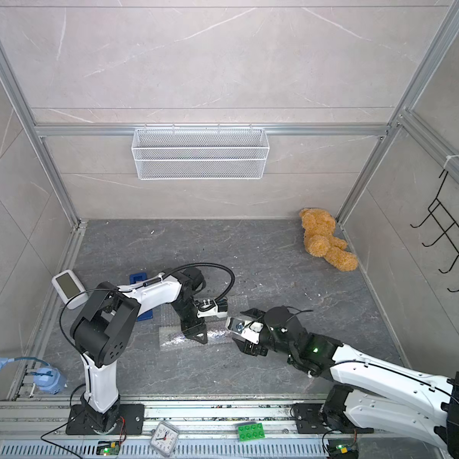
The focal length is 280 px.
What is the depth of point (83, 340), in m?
0.506
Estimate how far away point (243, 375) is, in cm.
82.8
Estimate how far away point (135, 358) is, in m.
0.856
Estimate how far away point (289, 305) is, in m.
0.975
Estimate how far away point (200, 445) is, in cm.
72.0
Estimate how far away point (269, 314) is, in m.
0.643
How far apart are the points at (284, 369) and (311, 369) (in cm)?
28.6
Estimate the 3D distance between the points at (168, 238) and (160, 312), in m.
0.345
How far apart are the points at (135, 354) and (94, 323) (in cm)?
40.1
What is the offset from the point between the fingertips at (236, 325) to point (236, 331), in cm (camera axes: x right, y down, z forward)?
-2.1, -2.6, -13.4
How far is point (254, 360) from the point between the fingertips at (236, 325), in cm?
14.2
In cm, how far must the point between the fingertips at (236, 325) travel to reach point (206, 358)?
15.2
